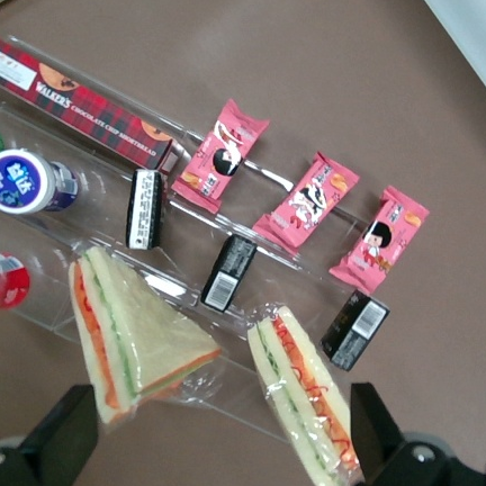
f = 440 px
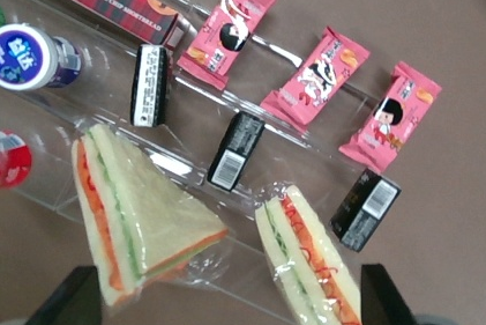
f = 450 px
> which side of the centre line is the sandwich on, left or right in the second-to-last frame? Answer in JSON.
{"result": "left"}
